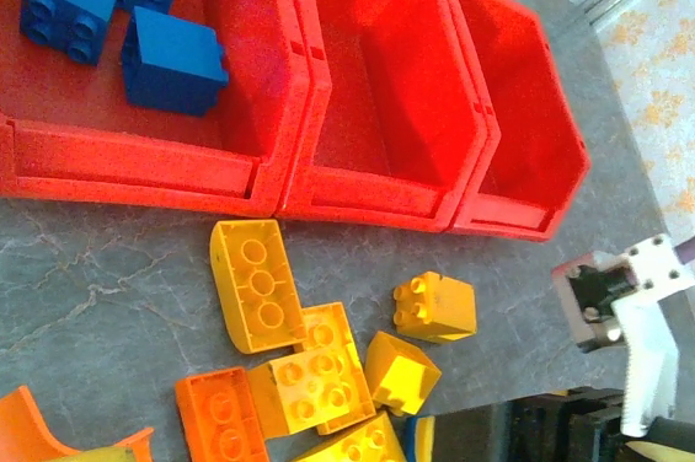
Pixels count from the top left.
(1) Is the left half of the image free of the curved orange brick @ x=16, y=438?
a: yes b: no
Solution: b
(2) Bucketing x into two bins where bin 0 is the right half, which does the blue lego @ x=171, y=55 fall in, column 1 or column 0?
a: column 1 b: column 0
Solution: a
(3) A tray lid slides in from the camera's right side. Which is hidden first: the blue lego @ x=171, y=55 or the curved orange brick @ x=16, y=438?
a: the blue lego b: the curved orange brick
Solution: a
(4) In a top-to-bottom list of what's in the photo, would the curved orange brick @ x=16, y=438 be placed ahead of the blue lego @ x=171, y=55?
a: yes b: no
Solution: b
